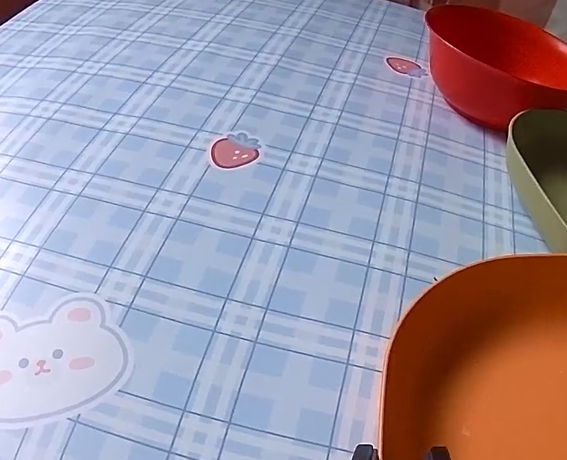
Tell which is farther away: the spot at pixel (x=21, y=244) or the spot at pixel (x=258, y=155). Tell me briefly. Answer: The spot at pixel (x=258, y=155) is more distant.
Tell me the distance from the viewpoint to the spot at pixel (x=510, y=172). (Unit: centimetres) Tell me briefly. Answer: That's 26.8 centimeters.
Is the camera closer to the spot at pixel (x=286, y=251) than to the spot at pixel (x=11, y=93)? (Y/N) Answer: Y.
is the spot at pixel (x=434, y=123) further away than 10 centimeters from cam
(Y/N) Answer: Y.
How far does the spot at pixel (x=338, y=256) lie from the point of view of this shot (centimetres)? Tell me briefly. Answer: Its depth is about 23.5 centimeters.
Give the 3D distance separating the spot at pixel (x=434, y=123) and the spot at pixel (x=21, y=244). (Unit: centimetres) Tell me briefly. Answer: It's about 23.1 centimeters.
